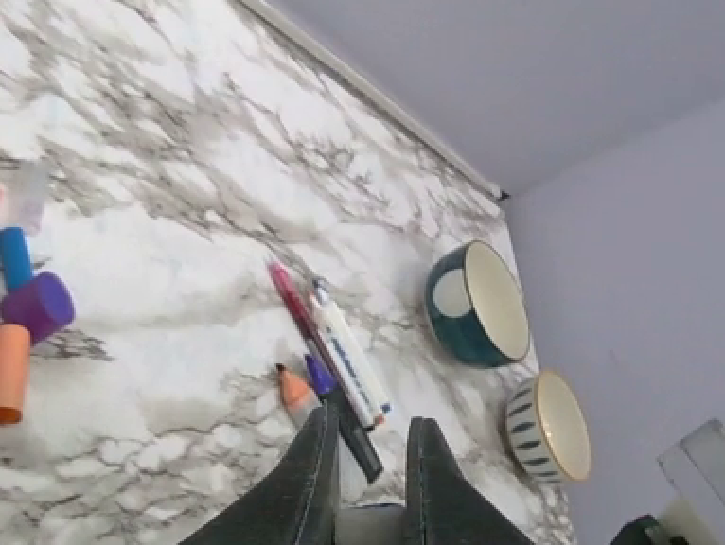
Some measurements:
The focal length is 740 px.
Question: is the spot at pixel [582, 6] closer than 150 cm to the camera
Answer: yes

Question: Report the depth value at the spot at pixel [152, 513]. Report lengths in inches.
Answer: 14.5 in

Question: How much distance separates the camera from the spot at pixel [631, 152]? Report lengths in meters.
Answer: 0.908 m

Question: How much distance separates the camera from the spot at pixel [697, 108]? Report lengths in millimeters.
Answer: 865 mm

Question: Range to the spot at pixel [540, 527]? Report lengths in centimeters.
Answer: 69.5 cm

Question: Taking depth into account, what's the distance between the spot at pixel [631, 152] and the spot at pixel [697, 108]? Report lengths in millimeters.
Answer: 89 mm

